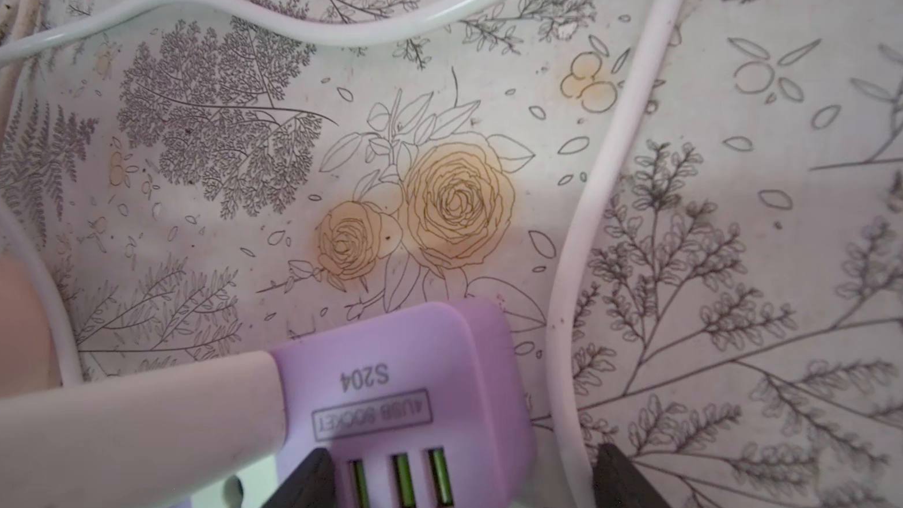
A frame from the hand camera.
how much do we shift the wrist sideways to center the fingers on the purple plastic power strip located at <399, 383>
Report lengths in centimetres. left: 1.3 centimetres
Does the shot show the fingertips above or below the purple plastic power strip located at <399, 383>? below
